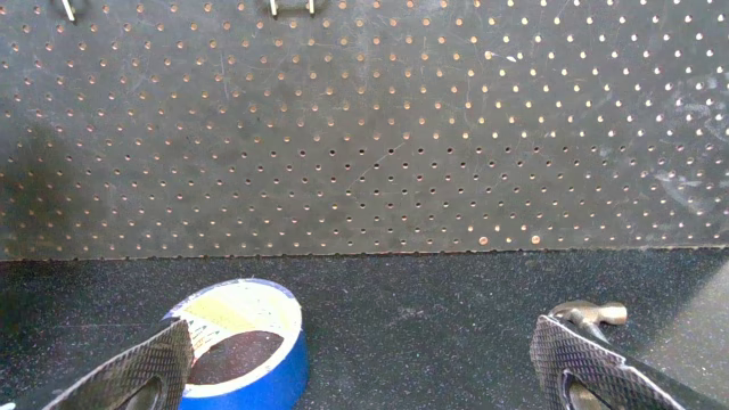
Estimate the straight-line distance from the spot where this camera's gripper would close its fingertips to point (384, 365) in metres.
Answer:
0.176

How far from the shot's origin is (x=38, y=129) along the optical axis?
0.316 metres

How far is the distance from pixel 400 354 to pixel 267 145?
200 millimetres

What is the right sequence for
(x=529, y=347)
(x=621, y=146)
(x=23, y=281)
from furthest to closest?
(x=23, y=281), (x=621, y=146), (x=529, y=347)

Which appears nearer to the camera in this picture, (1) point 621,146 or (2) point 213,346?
(2) point 213,346

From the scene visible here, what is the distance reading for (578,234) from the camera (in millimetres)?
356

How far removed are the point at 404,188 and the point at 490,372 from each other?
16.2 cm

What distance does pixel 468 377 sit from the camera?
0.246 meters

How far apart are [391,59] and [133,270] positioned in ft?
0.995

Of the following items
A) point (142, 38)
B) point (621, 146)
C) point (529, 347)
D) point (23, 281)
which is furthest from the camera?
point (23, 281)

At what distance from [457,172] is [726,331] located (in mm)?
227

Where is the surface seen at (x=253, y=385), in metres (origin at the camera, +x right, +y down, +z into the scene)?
(-0.059, 0.096, 0.201)

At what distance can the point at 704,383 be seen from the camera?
23.8 cm

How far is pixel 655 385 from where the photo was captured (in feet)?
0.203

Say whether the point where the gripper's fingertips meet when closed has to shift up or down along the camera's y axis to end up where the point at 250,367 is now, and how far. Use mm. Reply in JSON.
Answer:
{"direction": "down", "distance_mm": 80}

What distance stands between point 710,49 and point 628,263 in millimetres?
185

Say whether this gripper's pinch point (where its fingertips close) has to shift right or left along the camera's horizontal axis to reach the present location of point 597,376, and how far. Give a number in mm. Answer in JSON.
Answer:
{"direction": "right", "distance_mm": 46}

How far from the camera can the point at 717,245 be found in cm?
36.1

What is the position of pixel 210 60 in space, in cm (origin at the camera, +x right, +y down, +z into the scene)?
(-12.0, -11.7, 29.3)

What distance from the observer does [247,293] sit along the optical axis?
257 millimetres

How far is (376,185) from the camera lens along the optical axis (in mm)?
335

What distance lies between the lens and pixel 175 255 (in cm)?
36.6

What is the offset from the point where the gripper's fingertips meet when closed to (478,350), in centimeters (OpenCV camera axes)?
(8.3, 7.0, 16.5)

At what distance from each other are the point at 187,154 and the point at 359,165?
0.150 meters

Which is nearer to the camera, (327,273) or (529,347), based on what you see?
(529,347)

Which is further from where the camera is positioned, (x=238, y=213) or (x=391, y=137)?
(x=238, y=213)

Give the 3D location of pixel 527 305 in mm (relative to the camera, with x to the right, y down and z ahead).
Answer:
(134, 78, 300)
